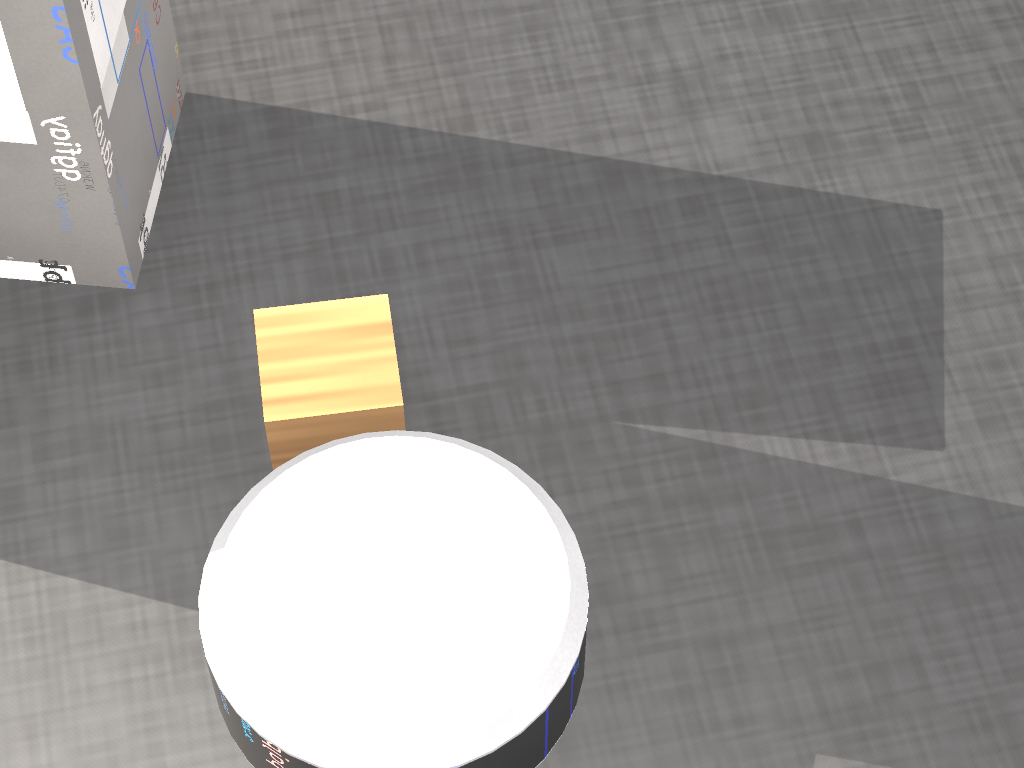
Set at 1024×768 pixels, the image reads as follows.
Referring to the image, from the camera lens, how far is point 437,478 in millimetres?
472

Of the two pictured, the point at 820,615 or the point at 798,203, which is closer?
the point at 820,615

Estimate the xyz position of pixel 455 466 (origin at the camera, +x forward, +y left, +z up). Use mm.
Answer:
(474, 13, -19)

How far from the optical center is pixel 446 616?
45.3 centimetres

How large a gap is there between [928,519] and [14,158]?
0.771 feet

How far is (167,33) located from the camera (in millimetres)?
554

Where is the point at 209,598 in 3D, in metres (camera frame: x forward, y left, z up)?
(0.457, 0.065, -0.046)

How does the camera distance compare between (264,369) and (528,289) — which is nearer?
(264,369)

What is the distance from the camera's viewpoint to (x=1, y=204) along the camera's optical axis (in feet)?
1.704

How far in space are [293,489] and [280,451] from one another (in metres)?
0.026

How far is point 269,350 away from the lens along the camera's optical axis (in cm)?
49.5

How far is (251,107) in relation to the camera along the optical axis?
1.900ft

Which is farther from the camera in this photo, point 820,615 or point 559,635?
point 820,615

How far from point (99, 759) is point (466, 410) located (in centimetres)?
12.3

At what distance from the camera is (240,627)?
452 mm

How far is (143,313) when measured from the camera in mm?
540

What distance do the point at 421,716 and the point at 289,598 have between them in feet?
0.132
